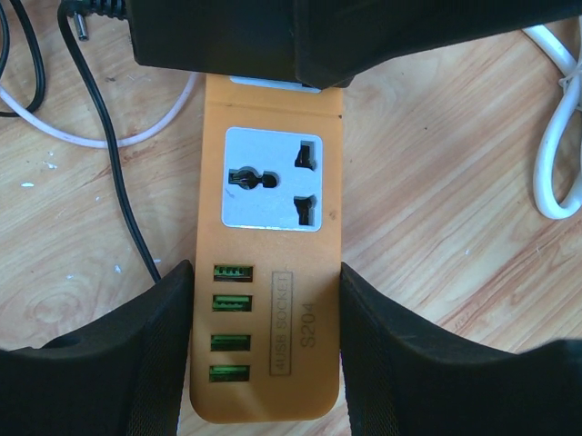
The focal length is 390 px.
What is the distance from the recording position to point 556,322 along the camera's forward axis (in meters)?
0.19

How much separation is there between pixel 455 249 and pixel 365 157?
5.9 centimetres

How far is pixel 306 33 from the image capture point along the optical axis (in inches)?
4.19

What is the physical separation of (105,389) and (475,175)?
0.18m

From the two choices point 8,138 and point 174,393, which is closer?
point 174,393

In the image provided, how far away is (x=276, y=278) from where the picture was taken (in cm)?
12.7

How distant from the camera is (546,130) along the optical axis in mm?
198

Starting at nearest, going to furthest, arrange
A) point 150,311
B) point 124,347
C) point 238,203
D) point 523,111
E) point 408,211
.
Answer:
point 124,347 < point 150,311 < point 238,203 < point 408,211 < point 523,111

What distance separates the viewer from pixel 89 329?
82mm

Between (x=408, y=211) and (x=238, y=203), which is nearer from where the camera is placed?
(x=238, y=203)

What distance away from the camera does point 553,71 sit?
21.2cm

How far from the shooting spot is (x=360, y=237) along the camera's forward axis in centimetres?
17.1

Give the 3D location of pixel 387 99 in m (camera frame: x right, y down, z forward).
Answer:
(0.044, -0.055, 0.184)

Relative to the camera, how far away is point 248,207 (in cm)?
12.8

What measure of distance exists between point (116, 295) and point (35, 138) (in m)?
0.07

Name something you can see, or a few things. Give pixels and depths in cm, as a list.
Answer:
- orange socket strip (268, 253): 12.8 cm

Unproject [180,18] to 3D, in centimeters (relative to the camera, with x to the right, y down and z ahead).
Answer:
(-3.0, -5.4, 10.4)

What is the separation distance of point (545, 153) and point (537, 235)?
0.129 feet
